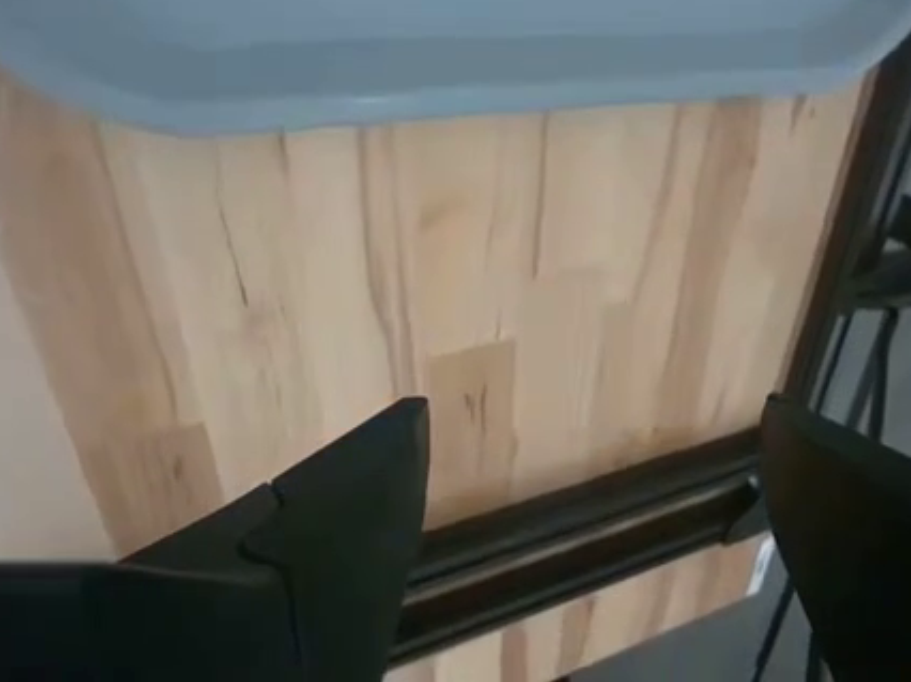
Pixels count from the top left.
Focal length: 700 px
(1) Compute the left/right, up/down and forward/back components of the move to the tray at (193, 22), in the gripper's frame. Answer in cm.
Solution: You'd move 10.7cm to the left, 6.2cm up and 11.8cm forward.
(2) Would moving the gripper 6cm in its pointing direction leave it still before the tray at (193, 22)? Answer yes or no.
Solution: Yes.
